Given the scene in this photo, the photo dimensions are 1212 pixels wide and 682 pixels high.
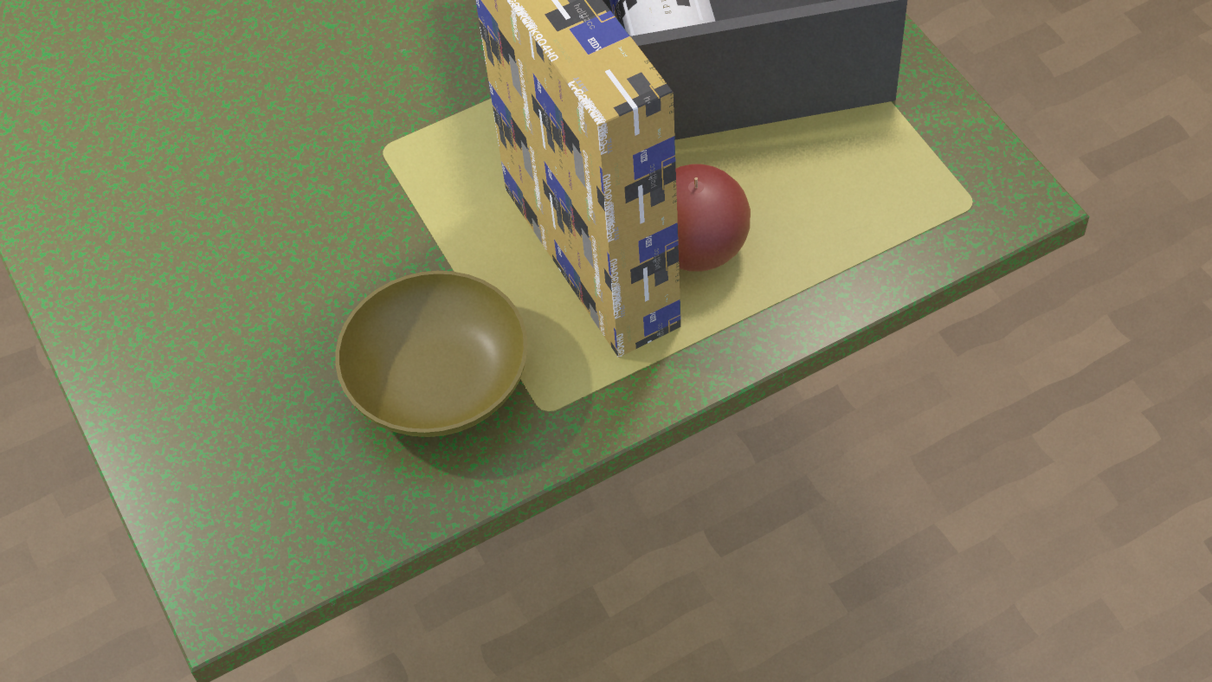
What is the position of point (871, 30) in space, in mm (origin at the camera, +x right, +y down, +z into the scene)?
(209, -244, 1454)

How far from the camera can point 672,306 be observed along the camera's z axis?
138.8cm

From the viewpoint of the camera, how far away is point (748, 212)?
1.413 m

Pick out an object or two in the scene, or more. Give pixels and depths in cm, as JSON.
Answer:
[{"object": "bowl", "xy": [431, 353], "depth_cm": 141.1}]

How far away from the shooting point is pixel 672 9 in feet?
4.882

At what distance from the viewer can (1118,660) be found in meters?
2.010

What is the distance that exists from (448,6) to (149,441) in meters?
0.481

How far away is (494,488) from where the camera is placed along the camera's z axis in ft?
4.427

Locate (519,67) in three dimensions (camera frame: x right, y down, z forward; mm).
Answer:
(-60, -191, 1290)

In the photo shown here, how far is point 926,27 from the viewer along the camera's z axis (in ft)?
8.306

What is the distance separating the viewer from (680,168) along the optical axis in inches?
55.80

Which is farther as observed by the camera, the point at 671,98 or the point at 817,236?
the point at 817,236

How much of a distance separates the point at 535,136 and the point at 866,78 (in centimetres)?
31.7

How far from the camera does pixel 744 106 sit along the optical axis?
1502mm

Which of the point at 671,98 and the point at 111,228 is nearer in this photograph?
the point at 671,98

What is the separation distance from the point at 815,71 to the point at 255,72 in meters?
0.481

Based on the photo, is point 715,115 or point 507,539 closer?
point 715,115

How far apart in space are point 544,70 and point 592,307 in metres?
0.234
